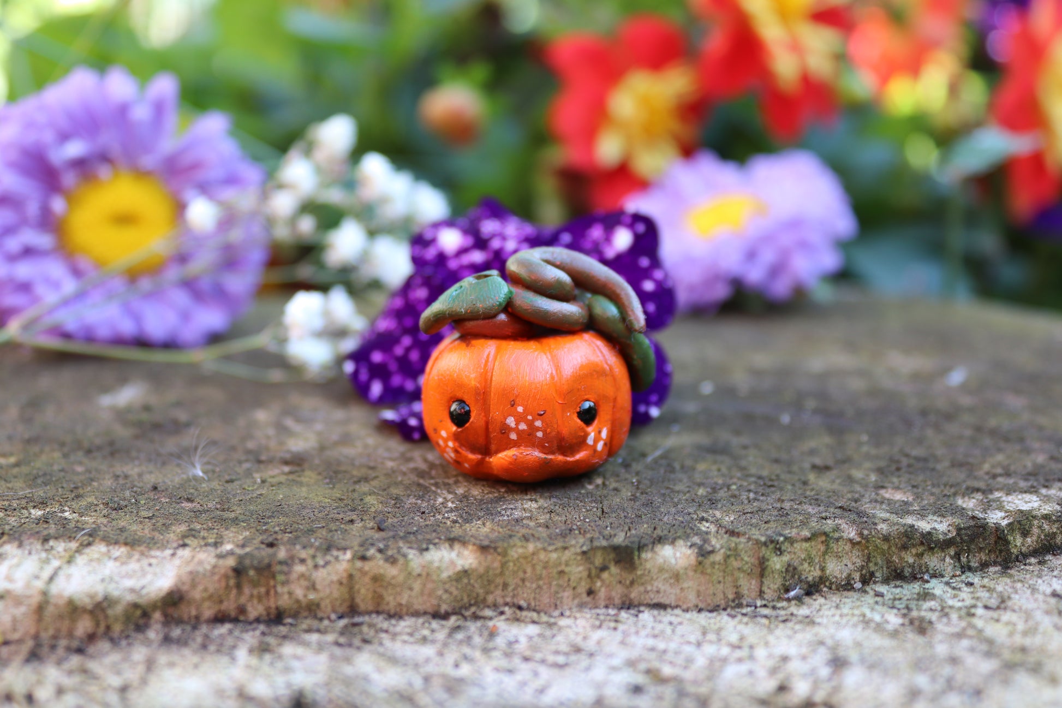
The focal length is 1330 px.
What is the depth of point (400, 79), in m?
0.300
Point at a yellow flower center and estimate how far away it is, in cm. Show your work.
Position in the image: (118, 219)
Endpoints: (59, 230), (177, 208)
Size in the image = sqrt((177 - 59)^2 + (230 - 208)^2) = 120 px
True size ≈ 1.9 cm
Depth = focal length * true size / size in the image = 1330 * 1.9 / 120 = 21.1 cm
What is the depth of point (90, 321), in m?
0.201
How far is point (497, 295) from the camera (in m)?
0.149
